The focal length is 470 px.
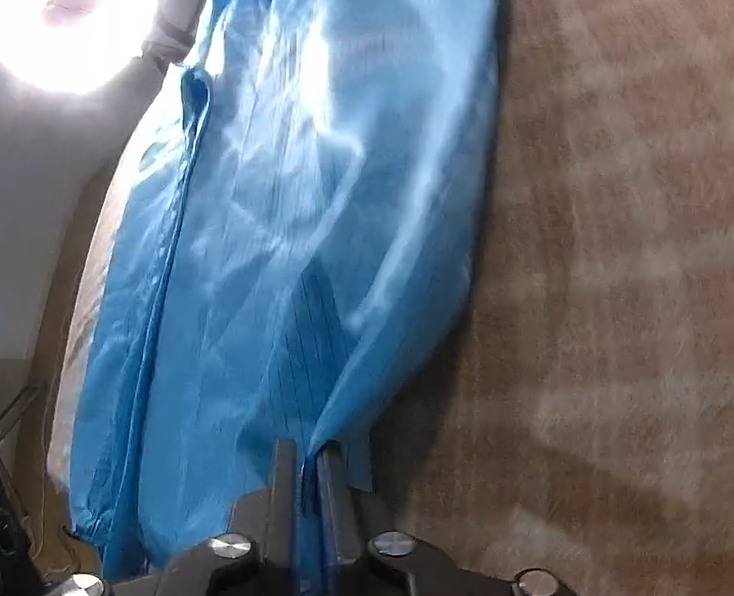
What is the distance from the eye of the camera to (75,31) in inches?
25.57

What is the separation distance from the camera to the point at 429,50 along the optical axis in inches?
9.84

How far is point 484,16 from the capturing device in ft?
0.746

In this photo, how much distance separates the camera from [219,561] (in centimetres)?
7.2

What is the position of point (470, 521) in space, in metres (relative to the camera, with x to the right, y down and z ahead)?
(0.044, 0.087, 0.171)

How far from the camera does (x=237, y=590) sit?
0.070 m

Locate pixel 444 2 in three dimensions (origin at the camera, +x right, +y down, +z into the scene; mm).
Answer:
(55, -184, 254)

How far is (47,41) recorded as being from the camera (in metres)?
0.628

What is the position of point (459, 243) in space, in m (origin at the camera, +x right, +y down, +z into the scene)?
(0.039, -0.023, 0.197)

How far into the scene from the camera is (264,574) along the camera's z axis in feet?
0.244

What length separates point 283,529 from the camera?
0.086 meters

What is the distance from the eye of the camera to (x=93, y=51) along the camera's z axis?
2.239 feet
